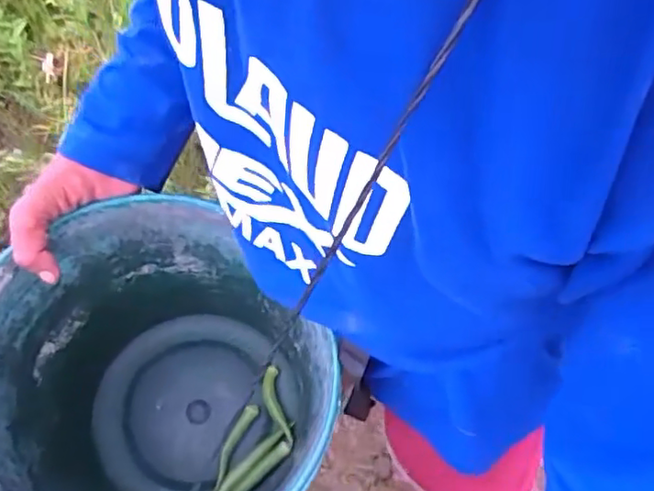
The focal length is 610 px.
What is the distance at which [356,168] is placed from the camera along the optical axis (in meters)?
0.242

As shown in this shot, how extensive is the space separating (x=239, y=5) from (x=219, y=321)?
60.5 centimetres

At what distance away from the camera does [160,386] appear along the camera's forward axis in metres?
0.760

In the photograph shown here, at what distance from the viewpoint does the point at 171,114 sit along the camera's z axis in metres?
0.512

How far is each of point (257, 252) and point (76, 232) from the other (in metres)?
0.193

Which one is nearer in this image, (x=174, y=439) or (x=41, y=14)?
(x=174, y=439)

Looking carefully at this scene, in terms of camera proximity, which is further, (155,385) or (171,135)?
(155,385)

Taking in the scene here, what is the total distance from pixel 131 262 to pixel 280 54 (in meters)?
0.439

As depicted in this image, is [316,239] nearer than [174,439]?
Yes

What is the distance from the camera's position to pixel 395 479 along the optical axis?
1166 millimetres

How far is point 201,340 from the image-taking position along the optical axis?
2.590 feet

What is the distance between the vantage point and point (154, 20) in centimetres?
48.0

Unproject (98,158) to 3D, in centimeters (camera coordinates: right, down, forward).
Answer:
(-17.6, -6.7, 48.9)

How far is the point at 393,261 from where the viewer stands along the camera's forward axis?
0.287 meters

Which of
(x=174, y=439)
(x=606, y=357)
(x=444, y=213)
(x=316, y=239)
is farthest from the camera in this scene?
(x=174, y=439)

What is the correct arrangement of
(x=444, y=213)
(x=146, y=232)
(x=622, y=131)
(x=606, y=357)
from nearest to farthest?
(x=622, y=131) → (x=444, y=213) → (x=606, y=357) → (x=146, y=232)

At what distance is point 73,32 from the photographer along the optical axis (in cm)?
133.1

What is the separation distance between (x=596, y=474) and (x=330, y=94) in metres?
0.255

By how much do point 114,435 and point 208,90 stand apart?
0.547 m

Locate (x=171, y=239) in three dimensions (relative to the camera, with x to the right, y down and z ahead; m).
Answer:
(-0.147, -0.005, 0.590)

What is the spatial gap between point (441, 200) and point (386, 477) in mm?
1063

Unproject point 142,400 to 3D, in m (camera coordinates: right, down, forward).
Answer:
(-0.221, 0.186, 0.748)

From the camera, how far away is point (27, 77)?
1.412 m
